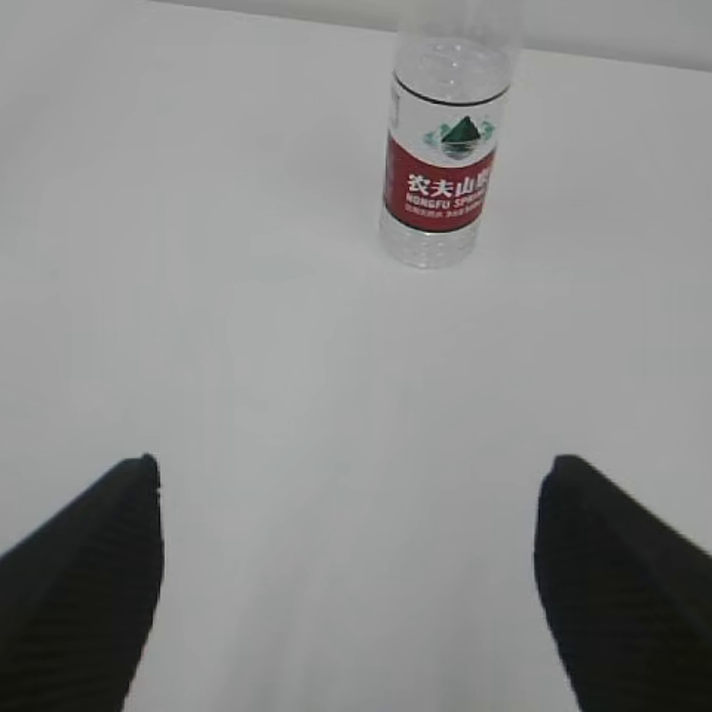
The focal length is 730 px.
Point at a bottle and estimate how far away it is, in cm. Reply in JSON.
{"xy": [457, 48], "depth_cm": 34.8}
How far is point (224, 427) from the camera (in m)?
0.387
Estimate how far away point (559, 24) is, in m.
0.611
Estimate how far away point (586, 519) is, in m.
0.098
